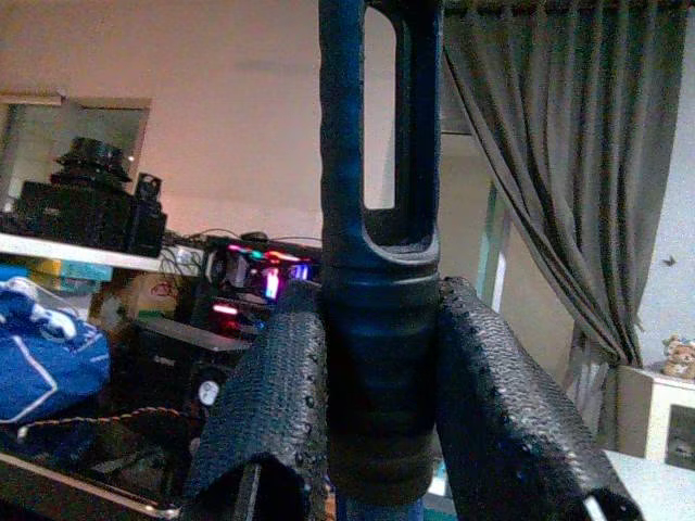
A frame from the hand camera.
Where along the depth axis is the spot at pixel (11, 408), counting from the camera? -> 28.7 inches
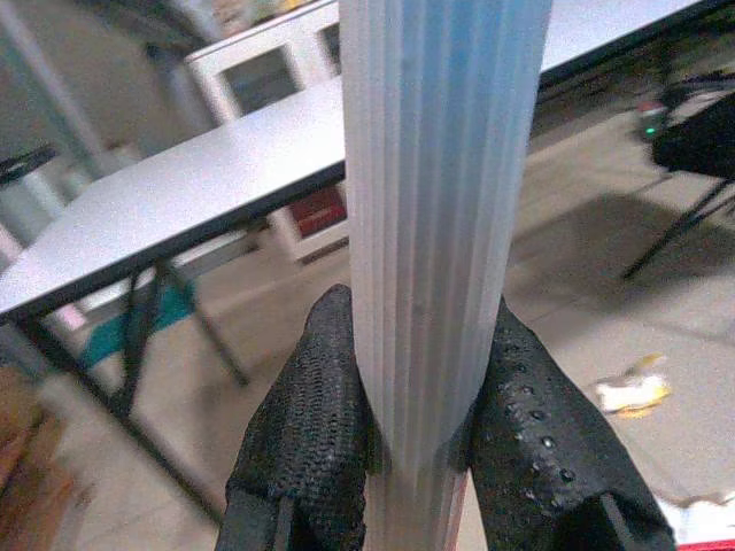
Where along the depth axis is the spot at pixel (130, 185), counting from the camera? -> 34.6 inches
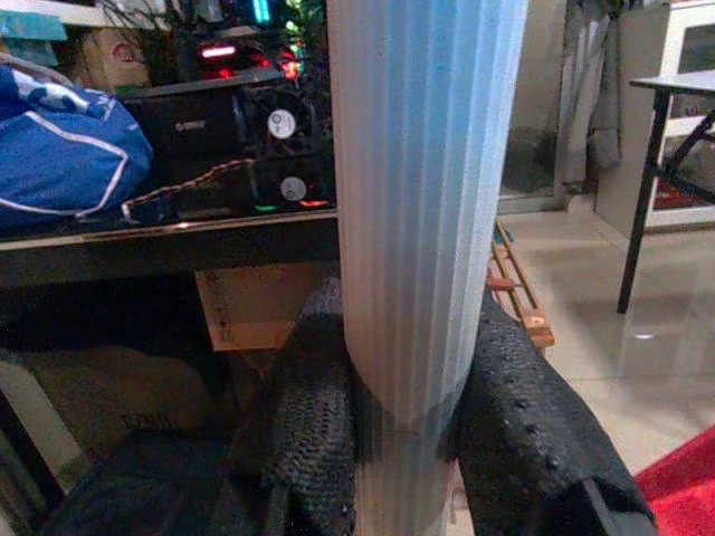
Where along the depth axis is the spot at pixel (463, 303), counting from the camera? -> 2.5 inches
